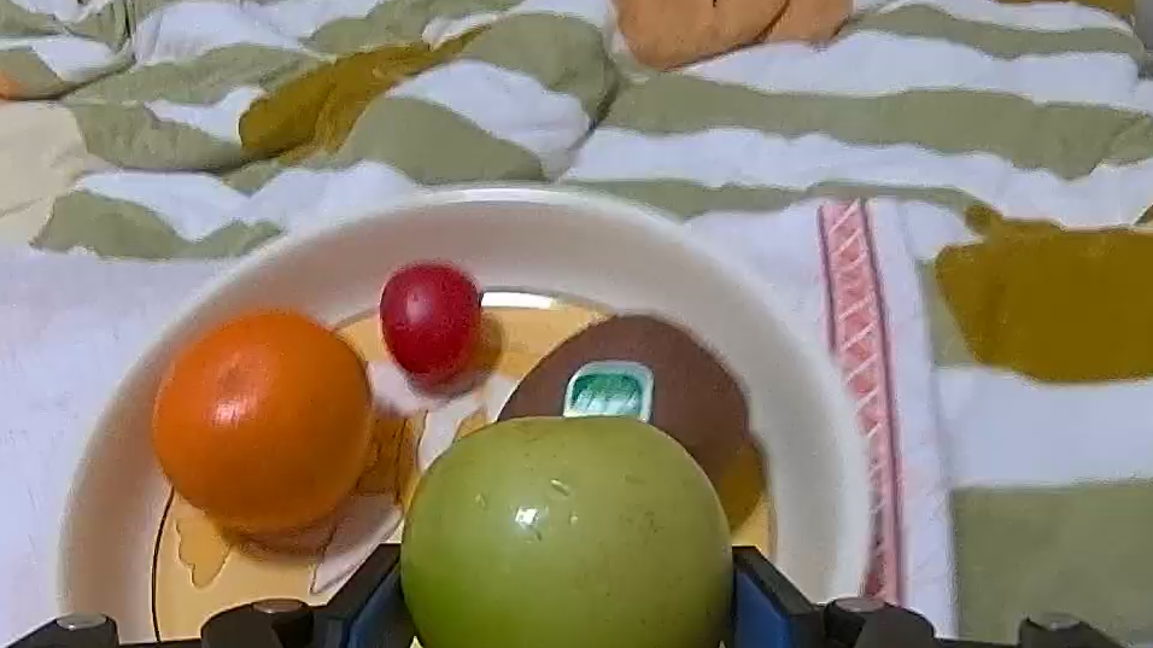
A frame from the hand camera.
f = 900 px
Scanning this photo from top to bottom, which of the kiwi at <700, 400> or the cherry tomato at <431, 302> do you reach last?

the kiwi

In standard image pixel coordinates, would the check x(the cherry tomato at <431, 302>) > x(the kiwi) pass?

no

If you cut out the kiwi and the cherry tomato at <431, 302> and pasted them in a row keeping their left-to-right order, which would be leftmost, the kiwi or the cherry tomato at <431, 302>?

the cherry tomato

